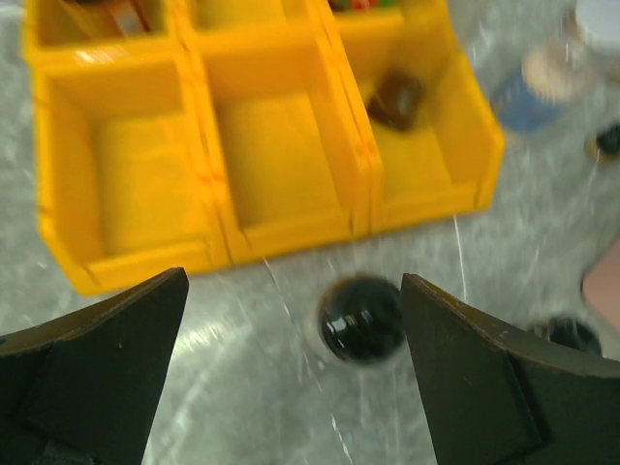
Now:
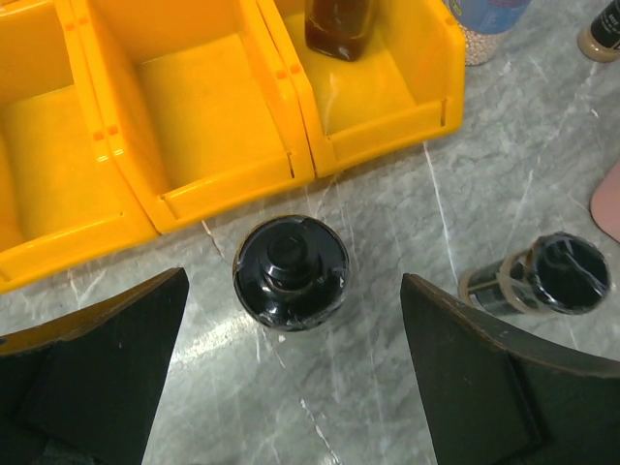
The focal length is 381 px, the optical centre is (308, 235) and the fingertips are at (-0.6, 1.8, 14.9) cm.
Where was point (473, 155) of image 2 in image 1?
[492, 228]
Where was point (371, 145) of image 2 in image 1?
[415, 212]
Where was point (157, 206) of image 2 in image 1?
[238, 241]
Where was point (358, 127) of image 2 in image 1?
[410, 198]
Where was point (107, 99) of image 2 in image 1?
[215, 149]
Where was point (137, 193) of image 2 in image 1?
[226, 229]
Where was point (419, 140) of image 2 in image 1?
[453, 212]
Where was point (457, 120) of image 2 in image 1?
[487, 204]
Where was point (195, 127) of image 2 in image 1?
[265, 171]
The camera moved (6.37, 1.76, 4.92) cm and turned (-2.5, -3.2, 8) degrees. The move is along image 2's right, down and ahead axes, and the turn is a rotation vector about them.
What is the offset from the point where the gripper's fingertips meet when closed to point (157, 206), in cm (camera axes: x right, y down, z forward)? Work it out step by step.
In image 1: (238, 241)
Lens distortion: small
Without the rotation = (238, 241) rotated by (2.5, 3.2, -8) degrees = (260, 233)
Parallax in x = 260 − 157 = 103 px
Pixels from centre = 260 − 308 = -48 px
Depth = (focal length × move right − pixels from centre × move ahead) ÷ parallax = (381 × 6.37 − (-48) × 4.92) ÷ 103 = (2426.97 − (-236.16)) ÷ 103 = 2663.13 ÷ 103 = 25.9 cm
Right of the camera ≈ -10.4 cm
Down from the camera ≈ -1.9 cm
Offset = (right, down, depth) − fingertips = (-10.4, -1.9, 25.9) − (-0.6, 1.8, 14.9) = (-9.8, -3.7, 11.0) cm
Is that point where the fingertips would close? no
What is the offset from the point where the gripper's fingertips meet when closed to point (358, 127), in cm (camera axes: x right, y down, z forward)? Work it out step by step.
In image 1: (410, 198)
Lens distortion: small
Without the rotation = (410, 198) rotated by (2.5, 3.2, -8) degrees = (426, 165)
Parallax in x = 426 − 358 = 68 px
Pixels from centre = 426 − 308 = 118 px
Depth = (focal length × move right − pixels from centre × move ahead) ÷ parallax = (381 × 6.37 − 118 × 4.92) ÷ 68 = (2426.97 − 580.56) ÷ 68 = 1846.41 ÷ 68 = 27.2 cm
Right of the camera = (x − centre x) × depth ÷ focal length = (358 − 308) × 27.2 ÷ 381 = 3.6 cm
Down from the camera = (y − centre y) × depth ÷ focal length = (127 − 235) × 27.2 ÷ 381 = -7.7 cm
Offset = (right, down, depth) − fingertips = (3.6, -7.7, 27.2) − (-0.6, 1.8, 14.9) = (4.2, -9.5, 12.3) cm
Is that point where the fingertips would close? no
